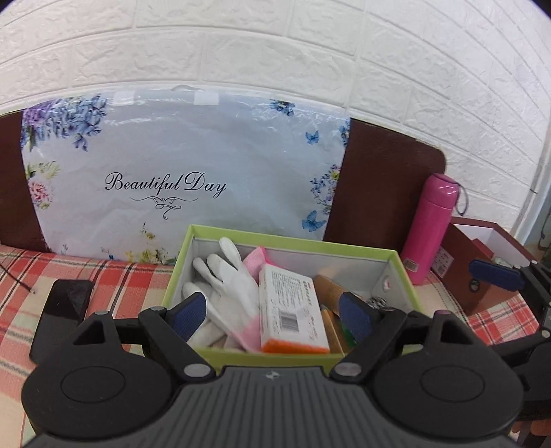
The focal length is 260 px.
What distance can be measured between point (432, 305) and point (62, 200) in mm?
625

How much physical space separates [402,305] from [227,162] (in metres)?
0.288

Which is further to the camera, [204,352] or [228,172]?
[228,172]

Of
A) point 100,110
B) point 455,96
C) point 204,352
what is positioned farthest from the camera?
point 455,96

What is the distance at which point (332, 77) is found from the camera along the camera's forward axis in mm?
289

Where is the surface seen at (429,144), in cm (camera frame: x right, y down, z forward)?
(25.9, -14.6, 34.3)

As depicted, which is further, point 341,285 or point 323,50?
point 341,285

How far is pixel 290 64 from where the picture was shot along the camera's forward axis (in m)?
0.274

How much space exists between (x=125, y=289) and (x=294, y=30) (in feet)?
1.357

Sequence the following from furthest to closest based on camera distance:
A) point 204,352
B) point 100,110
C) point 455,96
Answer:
point 455,96 > point 100,110 > point 204,352

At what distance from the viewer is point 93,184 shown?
0.291 metres

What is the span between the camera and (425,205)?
0.361 meters

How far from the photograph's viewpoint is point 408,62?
0.918ft

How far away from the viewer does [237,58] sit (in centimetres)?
26.2

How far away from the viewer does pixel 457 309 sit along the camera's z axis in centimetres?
36.1

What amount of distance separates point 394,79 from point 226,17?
0.818 ft

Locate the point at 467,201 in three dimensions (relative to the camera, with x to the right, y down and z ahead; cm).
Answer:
(42.4, -6.8, 43.3)

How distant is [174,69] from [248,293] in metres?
0.286

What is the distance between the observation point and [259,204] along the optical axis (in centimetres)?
35.2

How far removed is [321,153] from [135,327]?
305mm

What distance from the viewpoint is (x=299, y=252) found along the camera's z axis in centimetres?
32.6

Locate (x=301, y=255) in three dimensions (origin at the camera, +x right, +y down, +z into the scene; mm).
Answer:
(37, 29, 328)

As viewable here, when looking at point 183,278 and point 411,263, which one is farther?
point 411,263
